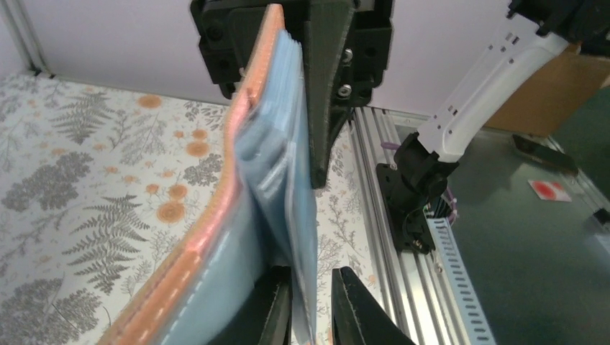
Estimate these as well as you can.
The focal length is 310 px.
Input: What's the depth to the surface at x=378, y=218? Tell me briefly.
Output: 55.6 cm.
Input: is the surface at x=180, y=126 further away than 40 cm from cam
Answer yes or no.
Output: Yes.
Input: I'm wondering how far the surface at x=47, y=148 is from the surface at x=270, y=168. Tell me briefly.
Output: Somewhere around 61.1 cm.
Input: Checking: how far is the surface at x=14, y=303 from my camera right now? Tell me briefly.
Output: 35.6 cm.
